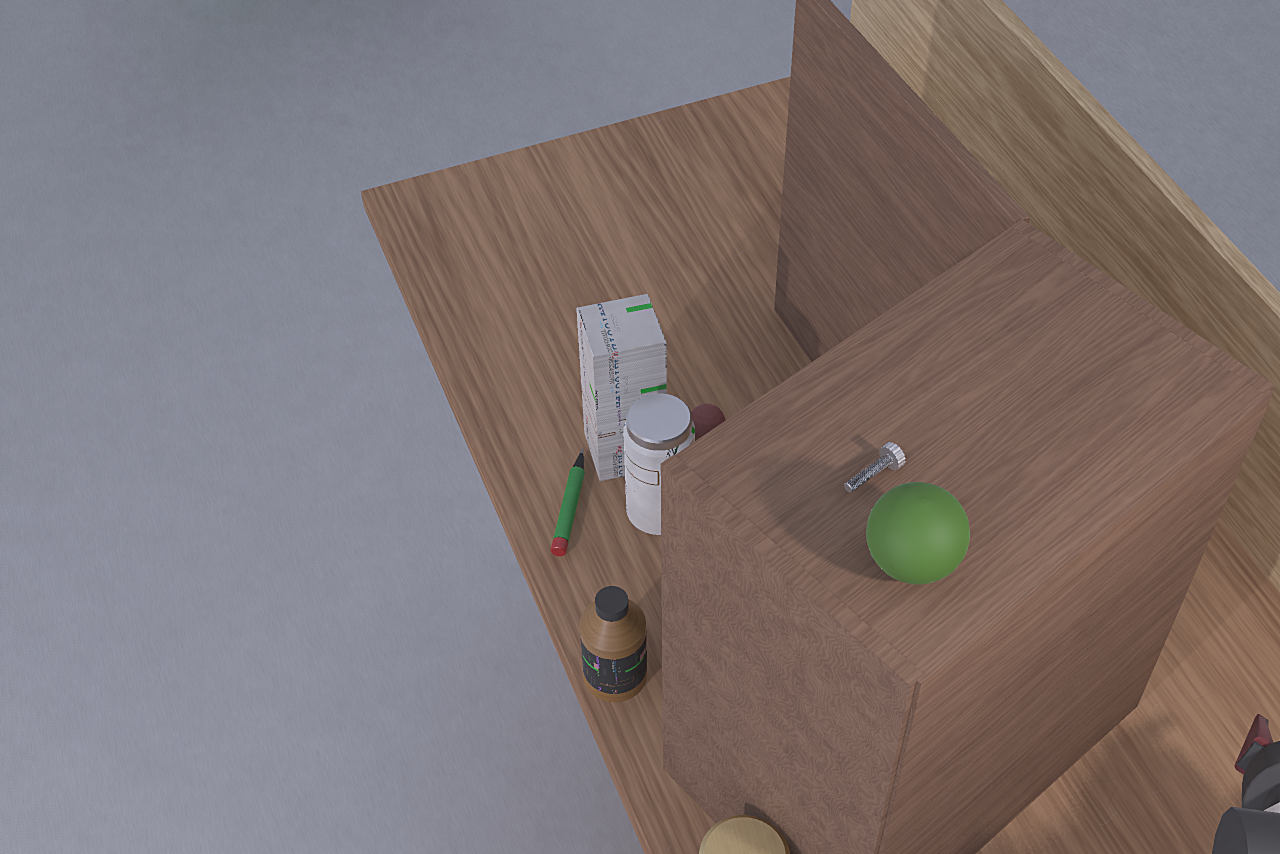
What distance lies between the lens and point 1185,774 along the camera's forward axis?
1.444m

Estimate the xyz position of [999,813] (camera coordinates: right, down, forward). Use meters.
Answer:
(0.309, 0.332, 1.366)

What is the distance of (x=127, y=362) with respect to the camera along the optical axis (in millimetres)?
2819

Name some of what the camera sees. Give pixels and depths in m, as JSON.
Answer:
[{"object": "box", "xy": [617, 372], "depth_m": 1.554}]

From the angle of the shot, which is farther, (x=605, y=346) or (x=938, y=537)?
(x=605, y=346)

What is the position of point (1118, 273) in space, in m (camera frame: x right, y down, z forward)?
(0.504, -0.162, 1.675)

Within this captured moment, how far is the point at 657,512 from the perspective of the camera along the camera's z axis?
5.224 feet

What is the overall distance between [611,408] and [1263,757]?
0.695 meters

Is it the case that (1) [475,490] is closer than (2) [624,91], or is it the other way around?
(1) [475,490]

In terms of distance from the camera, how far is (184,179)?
3.138 m

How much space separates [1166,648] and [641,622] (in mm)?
514

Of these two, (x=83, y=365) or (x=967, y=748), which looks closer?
(x=967, y=748)

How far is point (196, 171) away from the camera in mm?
3153

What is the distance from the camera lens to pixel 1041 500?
109.3 cm

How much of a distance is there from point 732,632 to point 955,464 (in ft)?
0.676

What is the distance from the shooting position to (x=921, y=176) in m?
1.397

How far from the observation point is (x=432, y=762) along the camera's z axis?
229.6 centimetres

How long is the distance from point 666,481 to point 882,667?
210 millimetres
